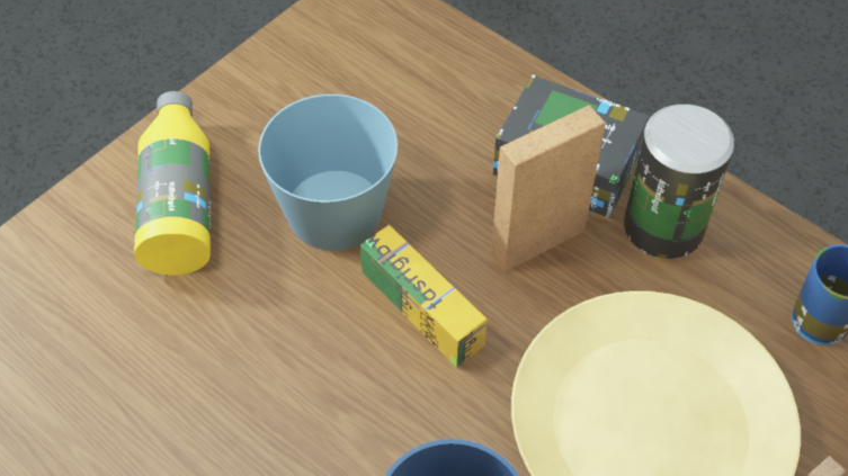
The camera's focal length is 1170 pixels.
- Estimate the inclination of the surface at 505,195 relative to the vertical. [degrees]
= 0
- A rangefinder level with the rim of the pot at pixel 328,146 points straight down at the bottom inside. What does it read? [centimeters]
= 8
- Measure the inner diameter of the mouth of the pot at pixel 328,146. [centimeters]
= 11
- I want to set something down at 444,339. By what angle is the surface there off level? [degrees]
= 90
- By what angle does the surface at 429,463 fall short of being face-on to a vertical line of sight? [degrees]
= 87
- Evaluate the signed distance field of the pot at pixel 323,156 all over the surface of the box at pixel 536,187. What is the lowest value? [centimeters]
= 8
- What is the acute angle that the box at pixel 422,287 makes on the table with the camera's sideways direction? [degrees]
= 49
